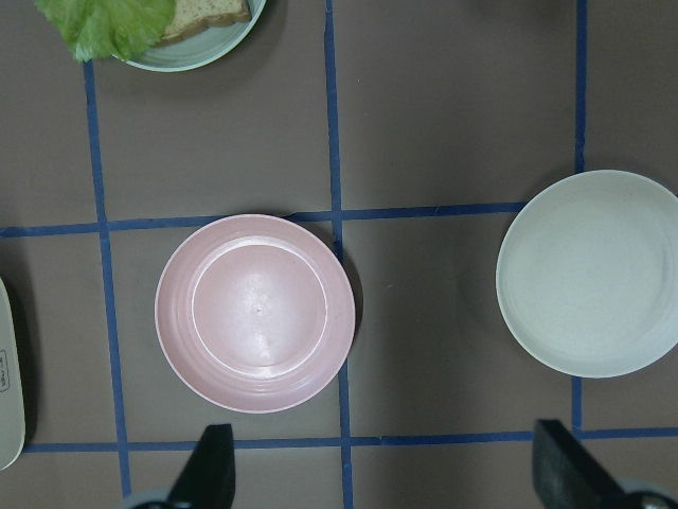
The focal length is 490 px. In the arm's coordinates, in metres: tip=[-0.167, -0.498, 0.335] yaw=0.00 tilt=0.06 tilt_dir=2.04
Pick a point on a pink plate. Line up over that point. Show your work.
Pink plate: at (255, 308)
Where the gripper would land: (366, 291)
Offset right in the image ≈ -0.116 m
Offset up in the image ≈ -0.015 m
Image right, in the arm's axes = (cos(yaw), sin(yaw)) = (cos(0.00), sin(0.00)) = (1.000, 0.000)
Image up, in the arm's axes = (-sin(yaw), cos(yaw)) = (0.000, 1.000)
Move = offset right · image right + offset up · image up = -0.116 · (1.000, 0.000) + (-0.015) · (0.000, 1.000) = (-0.116, -0.015) m
Target = tip + move = (-0.167, -0.498) + (-0.116, -0.015) = (-0.283, -0.513) m
Length of the move = √((-0.116)² + (-0.015)²) = 0.117 m
Already lined up (within 0.02 m)? 0.117 ≥ 0.02, so no
